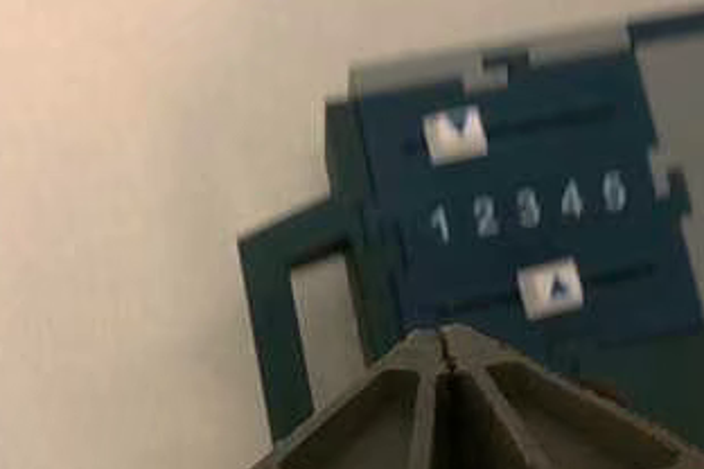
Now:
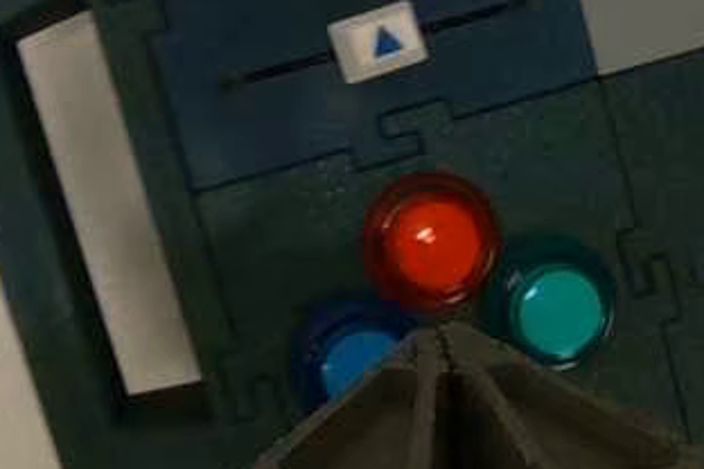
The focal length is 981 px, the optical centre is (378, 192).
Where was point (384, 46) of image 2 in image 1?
[556, 290]
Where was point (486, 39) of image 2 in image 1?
[625, 293]
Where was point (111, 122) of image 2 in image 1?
[328, 346]
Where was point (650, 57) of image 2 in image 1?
out of view
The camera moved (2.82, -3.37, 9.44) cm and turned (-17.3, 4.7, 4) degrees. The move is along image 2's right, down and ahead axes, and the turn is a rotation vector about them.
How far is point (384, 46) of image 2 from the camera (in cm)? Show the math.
In image 1: (556, 290)
Lens distortion: small
Without the rotation = (556, 290) rotated by (17.3, -4.7, -4) degrees = (472, -19)
Parallax in x = 472 − 384 = 88 px
Pixels from centre = 472 − 378 = 94 px
Depth = (focal length × move right − pixels from centre × move ahead) / parallax = (981 × 2.82 − 94 × 9.44) / 88 = (2766.42 − 887.36) / 88 = 1879.06 / 88 = 21.4 cm
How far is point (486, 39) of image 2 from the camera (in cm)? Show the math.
In image 1: (625, 293)
Lens distortion: small
Without the rotation = (625, 293) rotated by (17.3, -4.7, -4) degrees = (540, -20)
Parallax in y = -20 − 39 = -59 px
Pixels from centre = -20 − 192 = -212 px
Depth = (focal length × move down − pixels from centre × move ahead) / parallax = (981 × (-3.37) − (-212) × 9.44) / (-59) = (-3305.97 − (-2001.28)) / (-59) = -1304.69 / (-59) = 22.1 cm
